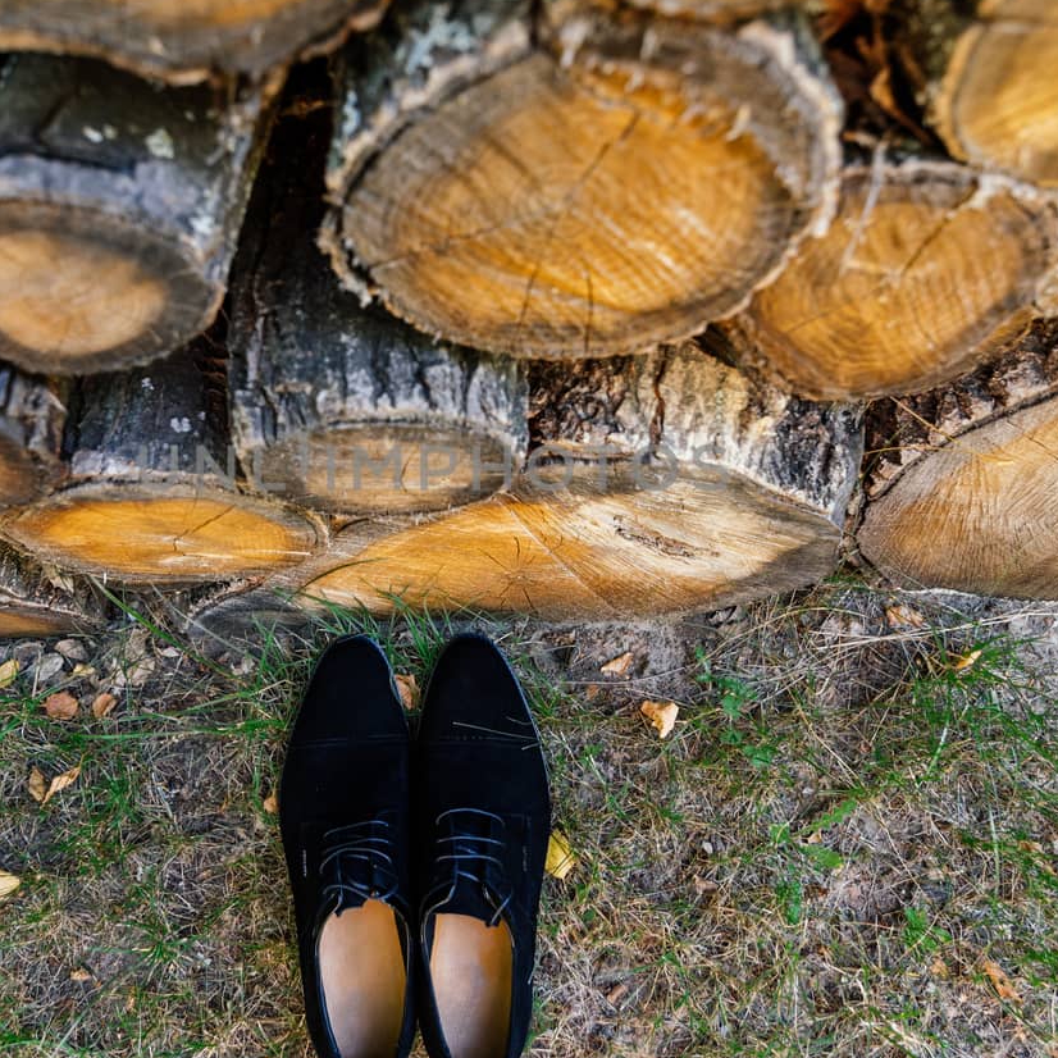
### Looking at this photo, what's the depth of the log with bark at pixel column 623, row 502? A rough figure will do.
Around 744 millimeters.

### So how far is the pair of black shoes at pixel column 415, row 865 from the log with bark at pixel column 623, row 502? A rough figure will do.
Around 337 millimeters.

